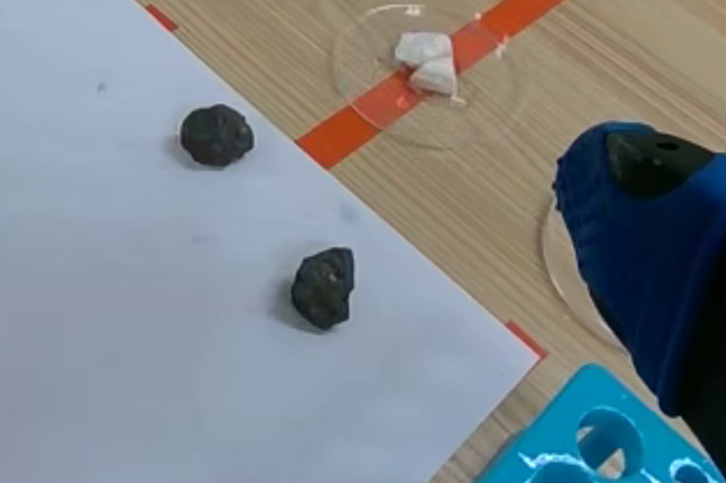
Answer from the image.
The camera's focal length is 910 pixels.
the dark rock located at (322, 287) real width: 2 cm.
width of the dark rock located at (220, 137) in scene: 3 cm.
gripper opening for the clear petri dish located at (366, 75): 9 cm.
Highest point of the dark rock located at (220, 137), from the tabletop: 2 cm.
